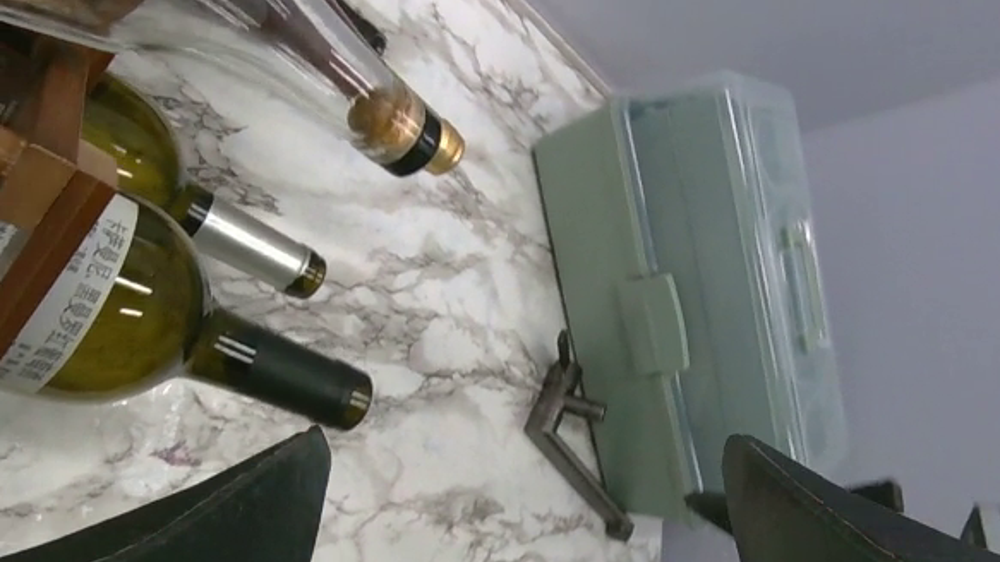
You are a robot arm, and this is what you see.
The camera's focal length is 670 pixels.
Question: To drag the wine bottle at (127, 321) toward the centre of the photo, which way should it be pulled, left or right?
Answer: right

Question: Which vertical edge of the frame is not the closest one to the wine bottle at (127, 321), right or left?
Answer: right

